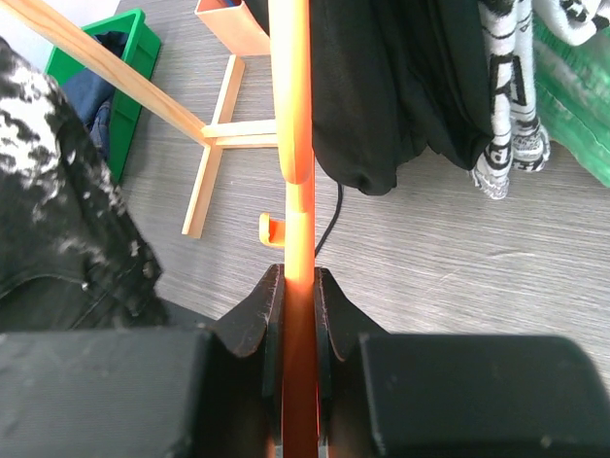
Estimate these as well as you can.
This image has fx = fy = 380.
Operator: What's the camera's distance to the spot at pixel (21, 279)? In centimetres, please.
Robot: about 31.3cm
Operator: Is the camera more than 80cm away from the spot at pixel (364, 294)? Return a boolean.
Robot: false
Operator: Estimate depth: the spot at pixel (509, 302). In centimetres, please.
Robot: about 33.4cm
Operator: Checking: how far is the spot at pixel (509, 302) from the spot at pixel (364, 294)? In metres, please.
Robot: about 0.134m
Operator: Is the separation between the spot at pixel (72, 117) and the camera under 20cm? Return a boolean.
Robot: false
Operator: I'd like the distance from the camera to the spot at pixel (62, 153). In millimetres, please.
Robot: about 324mm
